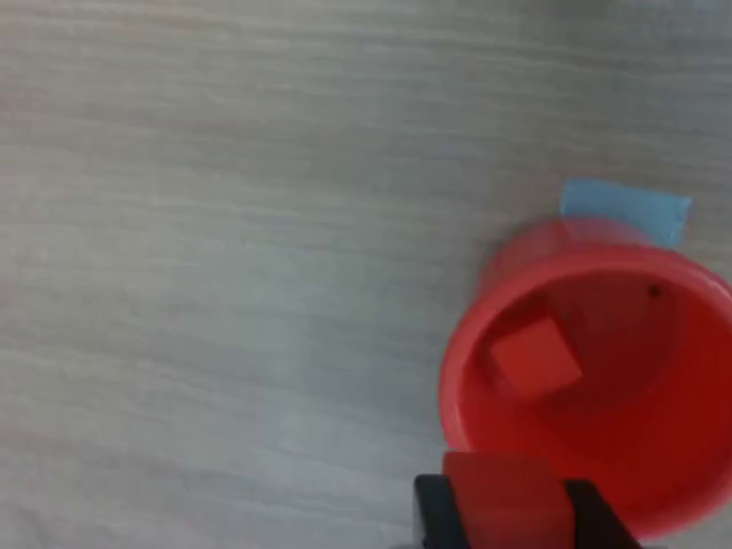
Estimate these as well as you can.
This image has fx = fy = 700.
The surface at 668,396 and the surface at 64,511 are 28.6 cm apart.
In camera coordinates, the surface at 64,511 has a depth of 35.2 cm.
The depth of the surface at 668,396 is 25.6 cm.
The camera's distance to the surface at 223,361 comes out to 30.9 cm.
The surface at 318,197 has a depth from the camera of 27.7 cm.
